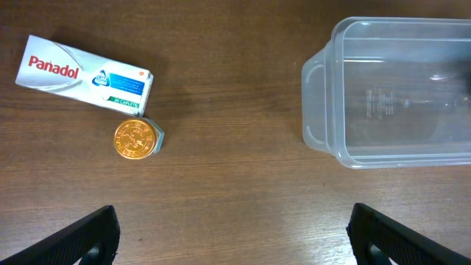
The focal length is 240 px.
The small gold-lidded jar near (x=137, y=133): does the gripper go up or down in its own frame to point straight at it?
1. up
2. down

2.

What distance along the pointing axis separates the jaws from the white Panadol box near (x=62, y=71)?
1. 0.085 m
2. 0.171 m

2.

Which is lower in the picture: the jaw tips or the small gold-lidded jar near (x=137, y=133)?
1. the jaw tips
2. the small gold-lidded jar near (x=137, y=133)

1.

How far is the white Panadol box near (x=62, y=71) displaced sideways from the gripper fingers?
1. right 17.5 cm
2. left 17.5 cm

2.

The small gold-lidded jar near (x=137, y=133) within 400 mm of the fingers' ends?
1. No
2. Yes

2.

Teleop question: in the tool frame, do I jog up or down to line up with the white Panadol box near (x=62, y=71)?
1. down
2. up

2.

